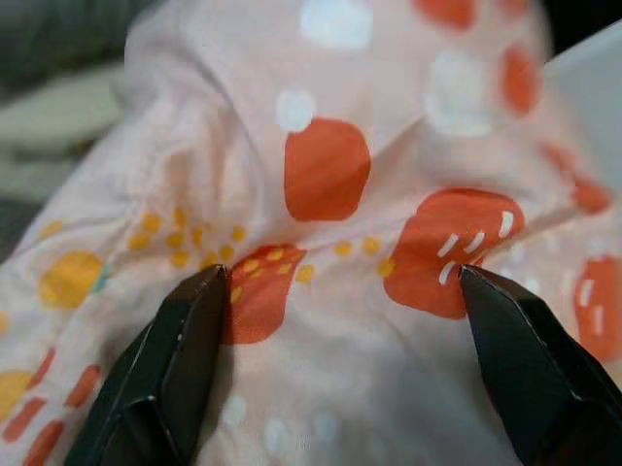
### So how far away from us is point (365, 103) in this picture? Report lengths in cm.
The distance between the lens and point (365, 103) is 10.9 cm.

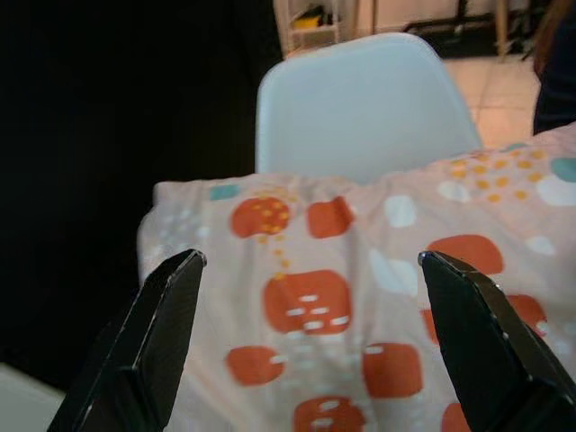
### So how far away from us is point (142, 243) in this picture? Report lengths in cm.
The distance between the lens and point (142, 243) is 46.9 cm.

